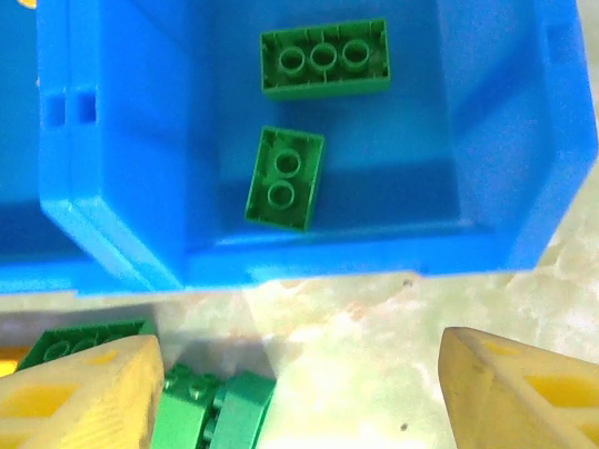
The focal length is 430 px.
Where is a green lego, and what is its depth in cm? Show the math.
Position in the image: (56, 343)
Endpoints: (29, 351), (145, 320)
Span in pixels = √((145 - 29)² + (351 - 320)²) = 120 px
True span ≈ 6.3 cm
Depth = focal length · true span / span in pixels = 430 · 6.3 / 120 = 22.6 cm
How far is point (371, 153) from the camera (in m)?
0.229
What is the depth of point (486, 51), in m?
0.163
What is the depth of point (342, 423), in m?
0.223
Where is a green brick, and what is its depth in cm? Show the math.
Position in the image: (325, 60)
Endpoints: (261, 67), (388, 54)
Span in pixels = √((388 - 261)² + (67 - 54)²) = 128 px
True span ≈ 6.5 cm
Depth = focal length · true span / span in pixels = 430 · 6.5 / 128 = 21.8 cm
